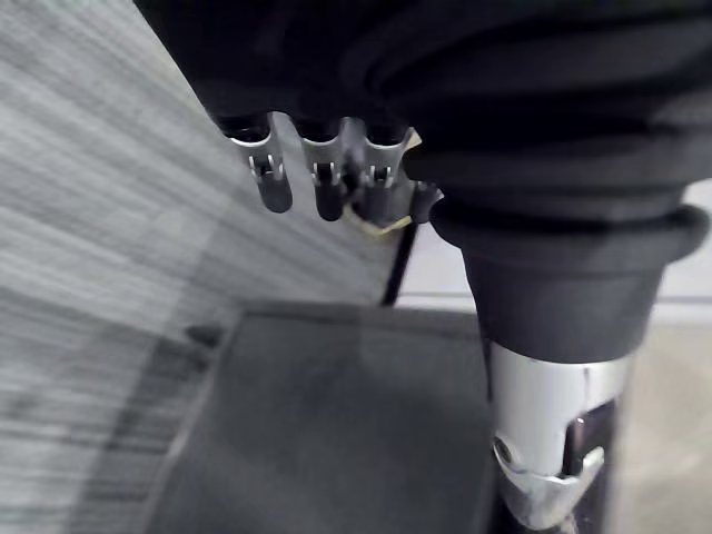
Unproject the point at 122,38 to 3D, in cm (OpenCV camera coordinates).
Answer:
(-39.4, -38.9, 54.1)

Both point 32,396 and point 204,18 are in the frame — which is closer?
point 204,18

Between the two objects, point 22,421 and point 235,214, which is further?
point 235,214

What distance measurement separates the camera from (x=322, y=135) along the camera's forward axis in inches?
5.75

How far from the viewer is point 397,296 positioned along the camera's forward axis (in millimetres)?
912

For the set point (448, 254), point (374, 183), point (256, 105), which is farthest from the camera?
point (448, 254)

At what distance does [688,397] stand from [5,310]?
908mm

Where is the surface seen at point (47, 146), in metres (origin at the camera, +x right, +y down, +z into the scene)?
(-0.455, -0.187, 0.476)

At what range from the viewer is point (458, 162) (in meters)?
0.059

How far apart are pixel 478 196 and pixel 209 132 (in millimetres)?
693

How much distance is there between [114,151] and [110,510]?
1.828ft

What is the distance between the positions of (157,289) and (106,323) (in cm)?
8.4

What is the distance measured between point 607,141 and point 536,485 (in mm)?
109

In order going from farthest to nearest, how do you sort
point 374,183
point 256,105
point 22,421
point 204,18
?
point 22,421 > point 374,183 > point 256,105 > point 204,18

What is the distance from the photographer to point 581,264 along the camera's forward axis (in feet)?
0.185

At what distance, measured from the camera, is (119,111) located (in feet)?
1.756

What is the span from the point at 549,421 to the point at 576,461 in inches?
0.72

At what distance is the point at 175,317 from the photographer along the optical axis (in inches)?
22.78

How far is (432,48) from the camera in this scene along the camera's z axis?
0.166 feet

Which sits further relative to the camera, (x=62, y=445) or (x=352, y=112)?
(x=62, y=445)

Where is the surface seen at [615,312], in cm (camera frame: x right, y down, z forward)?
(4.8, 0.7, 6.4)

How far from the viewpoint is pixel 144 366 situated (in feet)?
1.790

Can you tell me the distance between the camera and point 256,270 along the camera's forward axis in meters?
0.680
